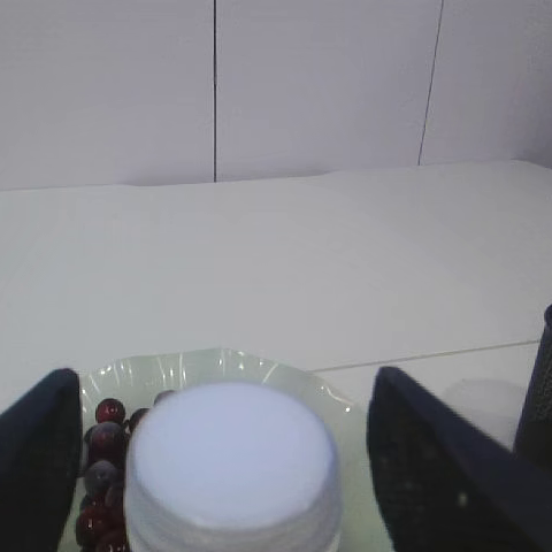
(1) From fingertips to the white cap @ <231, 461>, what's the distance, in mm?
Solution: 24 millimetres
